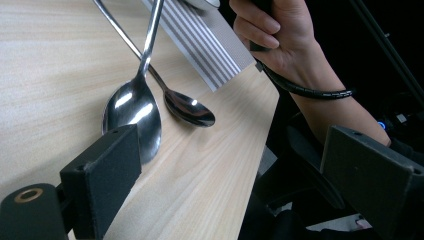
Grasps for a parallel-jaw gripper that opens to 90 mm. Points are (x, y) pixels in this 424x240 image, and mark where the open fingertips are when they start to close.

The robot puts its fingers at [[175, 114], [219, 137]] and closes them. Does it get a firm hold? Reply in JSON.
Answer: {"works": false, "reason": "finger_hits_object"}

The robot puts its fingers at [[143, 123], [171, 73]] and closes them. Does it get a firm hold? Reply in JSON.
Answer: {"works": false, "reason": "slips"}

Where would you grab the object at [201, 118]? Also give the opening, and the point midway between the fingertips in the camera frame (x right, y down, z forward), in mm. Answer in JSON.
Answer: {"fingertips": [[170, 139], [197, 95]], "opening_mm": 75, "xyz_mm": [-23, -6, 192]}

